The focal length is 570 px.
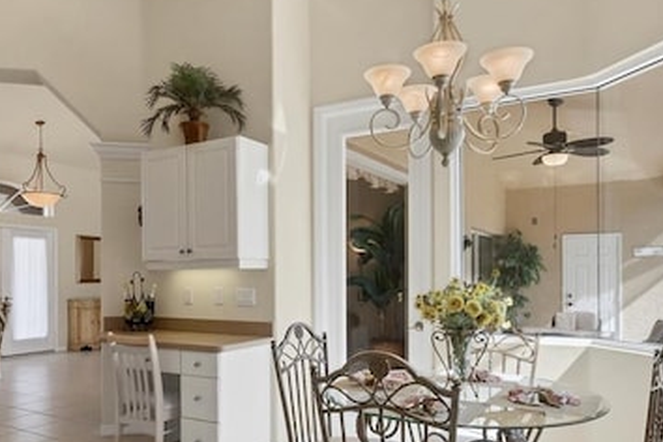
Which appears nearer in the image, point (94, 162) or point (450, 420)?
point (450, 420)

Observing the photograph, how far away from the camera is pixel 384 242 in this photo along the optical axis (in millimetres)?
4501

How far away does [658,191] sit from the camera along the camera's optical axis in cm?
365

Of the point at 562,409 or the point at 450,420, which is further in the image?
the point at 562,409

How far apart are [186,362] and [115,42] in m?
2.73

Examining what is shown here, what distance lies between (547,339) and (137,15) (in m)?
3.96

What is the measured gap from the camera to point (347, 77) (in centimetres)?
448

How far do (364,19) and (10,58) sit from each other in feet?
9.11

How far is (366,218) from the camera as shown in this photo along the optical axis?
15.1 feet

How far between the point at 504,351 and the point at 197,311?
7.33ft

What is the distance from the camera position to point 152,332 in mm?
4228

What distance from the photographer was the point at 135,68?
4668 millimetres

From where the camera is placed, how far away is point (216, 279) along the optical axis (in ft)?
13.9

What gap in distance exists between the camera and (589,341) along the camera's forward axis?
3.69m

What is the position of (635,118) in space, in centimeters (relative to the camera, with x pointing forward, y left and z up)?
(383, -188, 62)

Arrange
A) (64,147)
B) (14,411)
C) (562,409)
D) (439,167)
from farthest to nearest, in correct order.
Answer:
(64,147)
(14,411)
(439,167)
(562,409)

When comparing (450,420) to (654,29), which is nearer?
(450,420)

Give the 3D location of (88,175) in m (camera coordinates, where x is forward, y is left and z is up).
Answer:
(10.65, 4.66, 0.86)

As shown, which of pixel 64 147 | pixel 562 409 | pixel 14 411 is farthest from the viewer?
pixel 64 147

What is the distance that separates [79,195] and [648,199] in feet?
31.4

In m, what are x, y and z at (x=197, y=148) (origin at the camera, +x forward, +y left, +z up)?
(4.02, 0.96, 0.50)

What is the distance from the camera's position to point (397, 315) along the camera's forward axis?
14.6 feet

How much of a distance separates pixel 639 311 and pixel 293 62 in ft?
9.52
